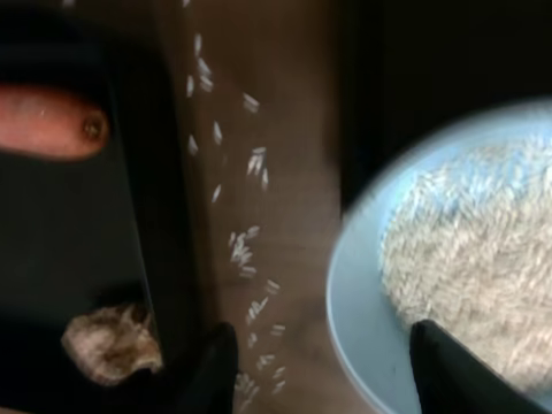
the carrot ahead of fingertips along the gripper's pointing direction (centimetres): 7.1
the carrot left/right of gripper: left
